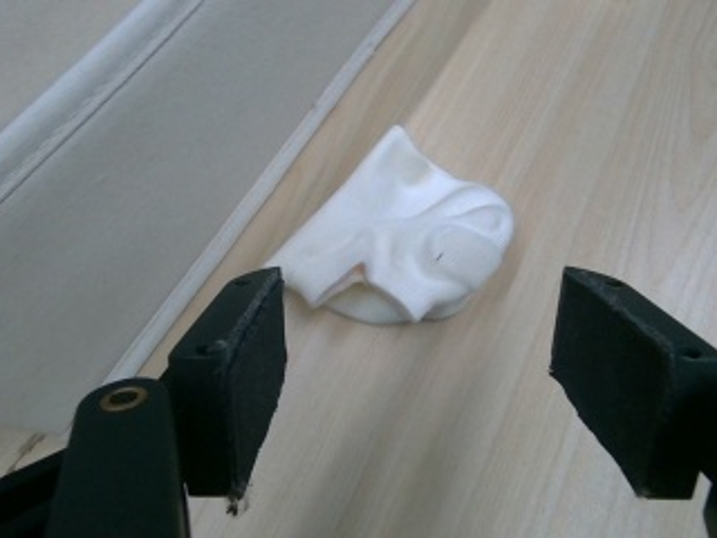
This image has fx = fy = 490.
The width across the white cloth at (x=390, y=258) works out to 71mm.
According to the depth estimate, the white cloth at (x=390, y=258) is 191mm from the camera.
